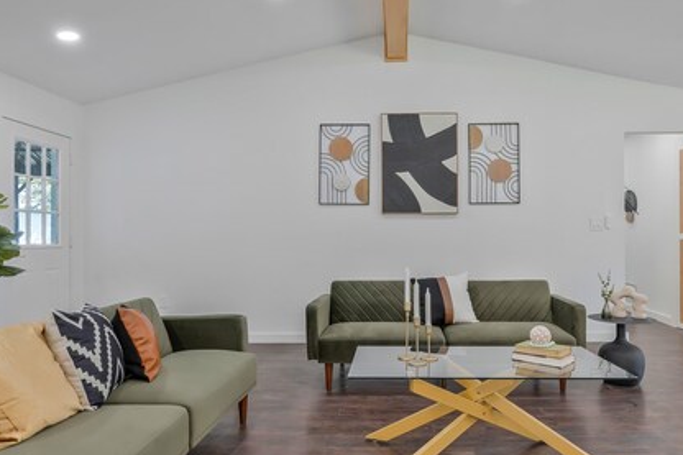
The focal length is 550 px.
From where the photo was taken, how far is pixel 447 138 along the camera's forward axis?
5427mm

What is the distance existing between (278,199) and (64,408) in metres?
3.63

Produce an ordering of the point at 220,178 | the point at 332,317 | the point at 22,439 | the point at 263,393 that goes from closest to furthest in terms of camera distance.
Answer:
the point at 22,439
the point at 263,393
the point at 332,317
the point at 220,178

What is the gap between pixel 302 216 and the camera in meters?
5.58

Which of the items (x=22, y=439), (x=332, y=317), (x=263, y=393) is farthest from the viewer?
(x=332, y=317)

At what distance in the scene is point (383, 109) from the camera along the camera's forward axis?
5.53 metres

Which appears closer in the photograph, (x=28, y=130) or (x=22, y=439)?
(x=22, y=439)

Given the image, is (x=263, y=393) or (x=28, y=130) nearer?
(x=263, y=393)

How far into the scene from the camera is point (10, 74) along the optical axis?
16.0 ft

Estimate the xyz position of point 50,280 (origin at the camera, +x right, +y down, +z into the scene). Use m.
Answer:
(-2.71, 0.50, 5.36)

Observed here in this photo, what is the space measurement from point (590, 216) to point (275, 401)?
360 cm

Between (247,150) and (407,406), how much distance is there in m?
3.26

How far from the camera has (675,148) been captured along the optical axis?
6.31 meters

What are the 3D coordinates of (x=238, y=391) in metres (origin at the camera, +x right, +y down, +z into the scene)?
(-0.55, 0.88, 2.98)

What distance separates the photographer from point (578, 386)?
3.85 meters

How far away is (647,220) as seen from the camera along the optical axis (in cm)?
700

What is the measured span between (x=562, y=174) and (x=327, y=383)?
10.4 feet

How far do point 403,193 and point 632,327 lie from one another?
3.20 metres

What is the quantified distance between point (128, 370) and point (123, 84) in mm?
3719

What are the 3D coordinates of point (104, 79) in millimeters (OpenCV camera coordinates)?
(-2205, -1381, 5367)

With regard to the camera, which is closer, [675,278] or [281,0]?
[281,0]

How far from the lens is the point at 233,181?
18.7 ft

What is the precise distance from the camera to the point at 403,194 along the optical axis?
214 inches
